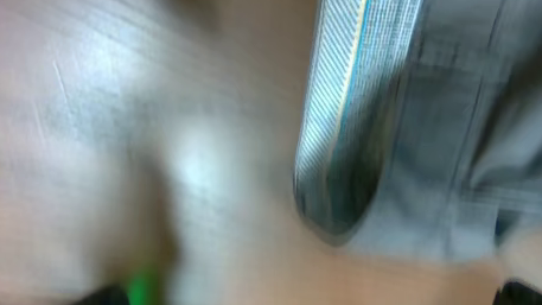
The distance between the lens and the spot at pixel (260,18) is 0.167 m.
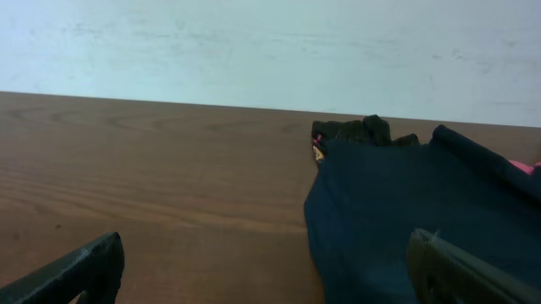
The distance between the lens and the spot at pixel (173,273) is 0.270 m.
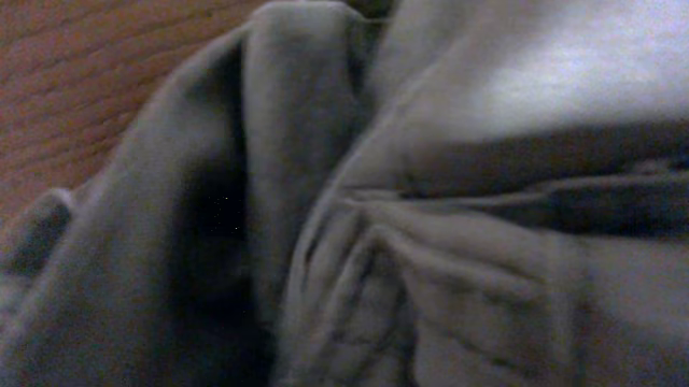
The distance between the lens and the spot at pixel (446,356) is 0.058 m.
